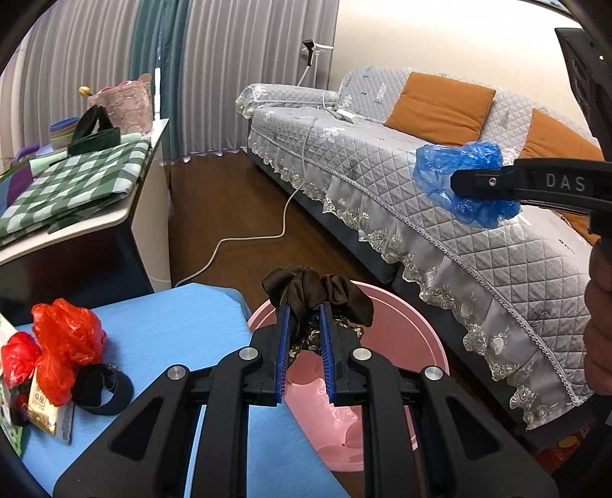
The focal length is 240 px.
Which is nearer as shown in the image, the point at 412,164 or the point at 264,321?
the point at 264,321

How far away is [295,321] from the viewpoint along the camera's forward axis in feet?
0.379

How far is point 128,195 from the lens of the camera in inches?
7.38

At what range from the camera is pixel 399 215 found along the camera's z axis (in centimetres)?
52.9

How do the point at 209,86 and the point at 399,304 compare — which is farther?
the point at 209,86

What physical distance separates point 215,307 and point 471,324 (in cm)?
49.7

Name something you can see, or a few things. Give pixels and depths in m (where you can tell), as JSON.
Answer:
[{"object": "blue table", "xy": [172, 326], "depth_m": 0.197}, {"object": "pink bin", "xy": [402, 307], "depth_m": 0.302}, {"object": "white cable", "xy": [248, 238]}, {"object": "dark brown scrunchie", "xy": [318, 293], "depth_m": 0.125}, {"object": "bag", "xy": [472, 156], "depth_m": 0.115}, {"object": "black band", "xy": [101, 389]}]

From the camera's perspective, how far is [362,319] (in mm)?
128

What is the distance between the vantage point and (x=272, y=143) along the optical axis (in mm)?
1098

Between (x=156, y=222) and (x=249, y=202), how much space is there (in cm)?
73.8

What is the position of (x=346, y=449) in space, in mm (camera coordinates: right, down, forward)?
(68, 341, 290)

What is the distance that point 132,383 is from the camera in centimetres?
13.8

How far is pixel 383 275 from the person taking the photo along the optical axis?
0.648 m

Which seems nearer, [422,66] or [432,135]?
[432,135]

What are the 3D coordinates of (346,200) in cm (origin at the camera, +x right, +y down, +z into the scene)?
(12.1, -14.8, 69.3)

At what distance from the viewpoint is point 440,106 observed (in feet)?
2.629

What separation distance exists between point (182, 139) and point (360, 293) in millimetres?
2010

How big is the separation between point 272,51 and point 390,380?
227.4 centimetres
